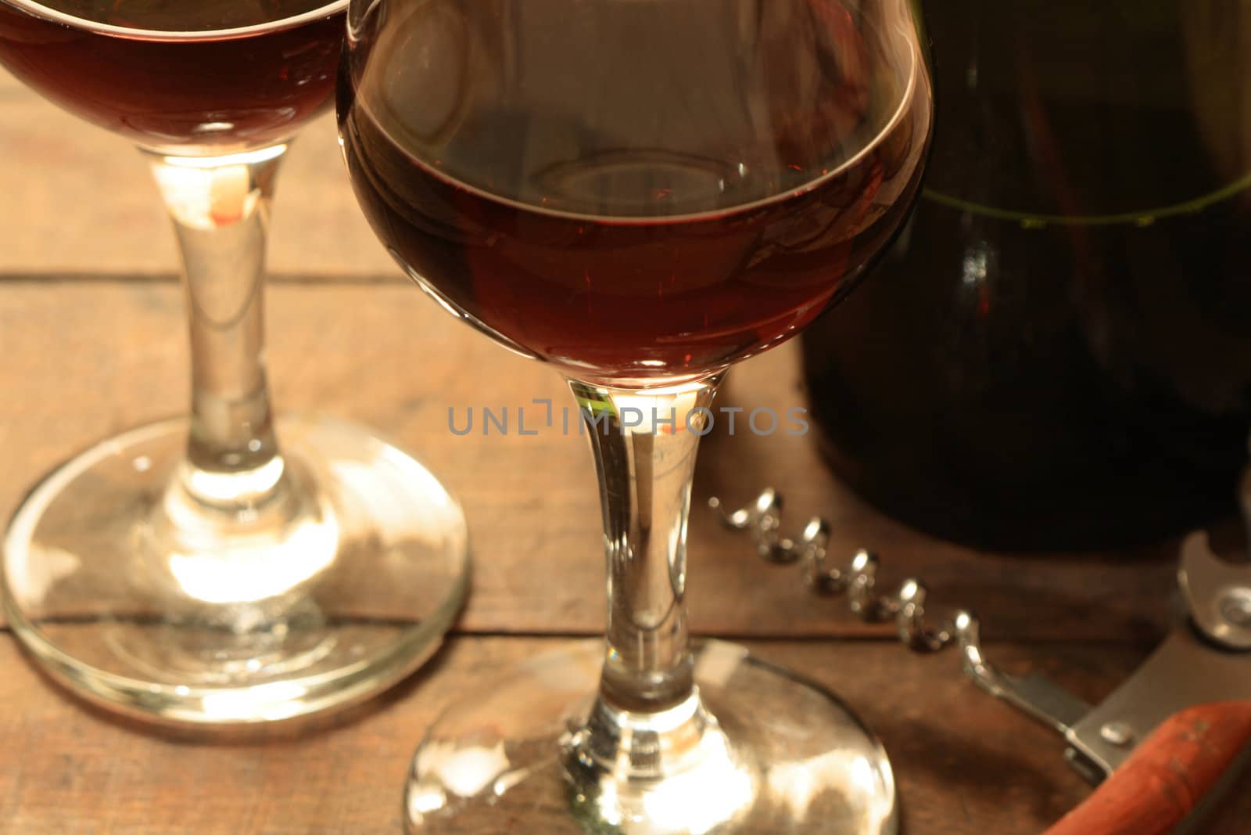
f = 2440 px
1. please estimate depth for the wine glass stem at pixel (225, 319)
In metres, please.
0.333 m.
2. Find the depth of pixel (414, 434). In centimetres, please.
37.2 cm.
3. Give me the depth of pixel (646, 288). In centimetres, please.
25.0 cm.
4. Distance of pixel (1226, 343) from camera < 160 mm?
No.
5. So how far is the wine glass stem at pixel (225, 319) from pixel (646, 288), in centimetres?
10.0 cm.
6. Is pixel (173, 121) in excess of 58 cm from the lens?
No.
